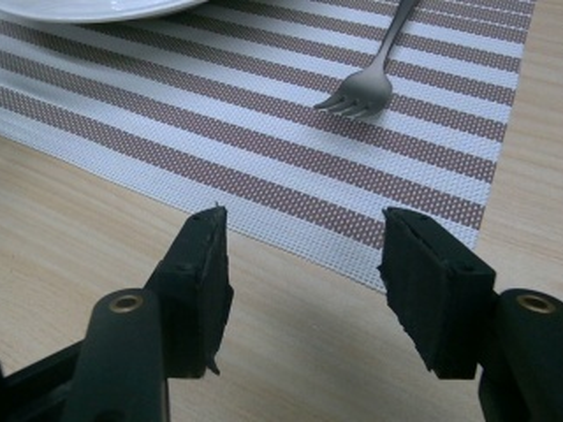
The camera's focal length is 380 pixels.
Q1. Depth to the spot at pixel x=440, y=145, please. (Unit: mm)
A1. 164 mm.

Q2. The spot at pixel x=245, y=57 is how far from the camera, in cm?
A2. 19.9 cm.

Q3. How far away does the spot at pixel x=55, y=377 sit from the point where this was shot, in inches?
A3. 2.4 in.

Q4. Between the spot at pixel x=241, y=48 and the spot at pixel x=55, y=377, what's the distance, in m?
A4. 0.183 m.

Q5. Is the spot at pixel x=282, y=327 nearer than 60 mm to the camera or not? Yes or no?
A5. No.

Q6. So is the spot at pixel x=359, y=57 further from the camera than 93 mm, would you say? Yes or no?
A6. Yes.

